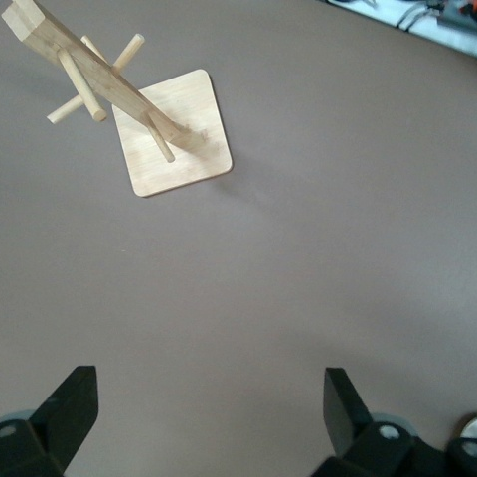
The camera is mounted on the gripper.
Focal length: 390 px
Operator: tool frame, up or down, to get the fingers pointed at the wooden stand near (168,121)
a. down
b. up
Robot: b
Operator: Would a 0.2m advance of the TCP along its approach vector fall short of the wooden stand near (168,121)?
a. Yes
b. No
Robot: a
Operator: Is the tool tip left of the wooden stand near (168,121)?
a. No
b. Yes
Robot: a
